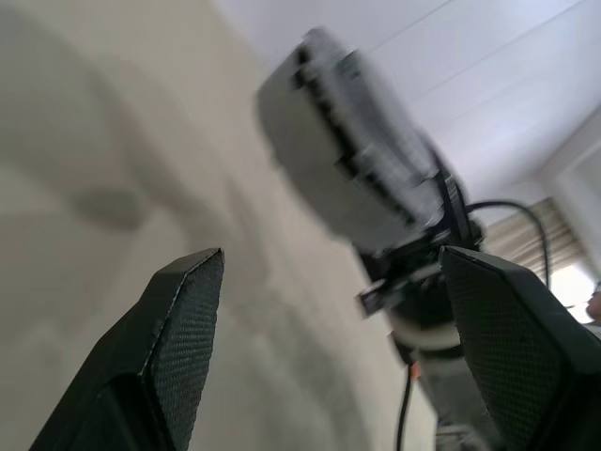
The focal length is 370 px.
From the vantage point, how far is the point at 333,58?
11.5 cm

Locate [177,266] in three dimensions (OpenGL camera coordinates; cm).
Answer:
(-2.8, -0.8, -8.3)

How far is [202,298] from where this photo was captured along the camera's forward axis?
85mm

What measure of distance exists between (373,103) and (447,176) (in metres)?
0.08

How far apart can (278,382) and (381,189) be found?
0.15 meters

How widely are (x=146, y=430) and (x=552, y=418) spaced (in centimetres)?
6.7

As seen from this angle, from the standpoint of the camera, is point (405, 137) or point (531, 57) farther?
point (531, 57)

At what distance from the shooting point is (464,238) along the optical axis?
0.635 ft

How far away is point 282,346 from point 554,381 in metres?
0.20

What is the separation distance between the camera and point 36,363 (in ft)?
0.35

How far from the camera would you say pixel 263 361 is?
217 mm

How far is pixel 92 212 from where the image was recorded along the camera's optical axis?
15.3 centimetres

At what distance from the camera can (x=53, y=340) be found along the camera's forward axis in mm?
114

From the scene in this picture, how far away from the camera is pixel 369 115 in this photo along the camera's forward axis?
11.4cm

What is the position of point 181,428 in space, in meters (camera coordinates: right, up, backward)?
(-0.023, -0.038, -0.070)

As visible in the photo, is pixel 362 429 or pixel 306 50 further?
pixel 362 429
